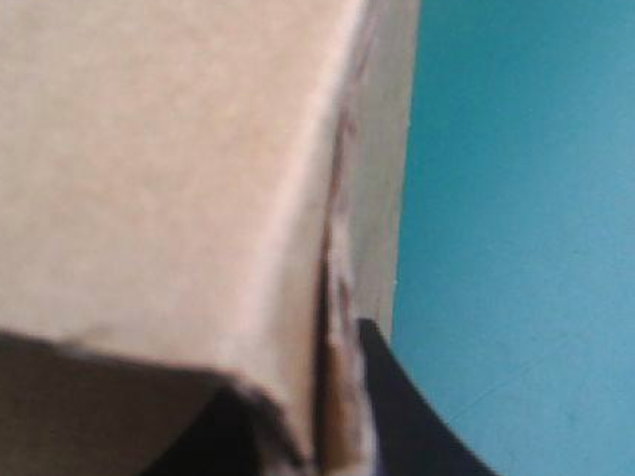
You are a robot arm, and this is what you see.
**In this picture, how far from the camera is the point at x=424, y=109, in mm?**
305 mm

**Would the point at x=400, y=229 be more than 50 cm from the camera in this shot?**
no

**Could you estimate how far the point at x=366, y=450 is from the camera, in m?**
0.083 m

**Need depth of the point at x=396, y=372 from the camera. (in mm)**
101 mm

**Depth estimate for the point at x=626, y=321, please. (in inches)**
9.9 in

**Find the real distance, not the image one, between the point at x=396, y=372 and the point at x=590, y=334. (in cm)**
17.0 cm

